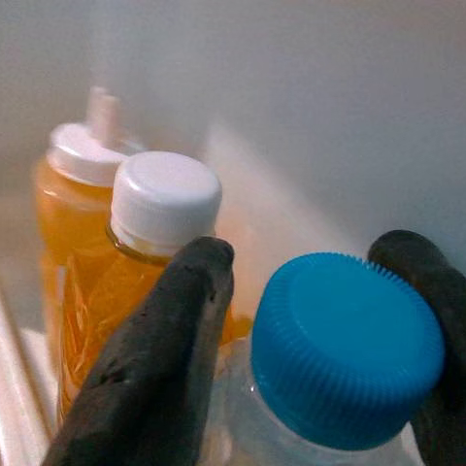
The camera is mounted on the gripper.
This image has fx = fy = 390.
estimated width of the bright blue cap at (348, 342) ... 3.0 centimetres
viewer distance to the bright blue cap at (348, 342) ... 6.2 centimetres
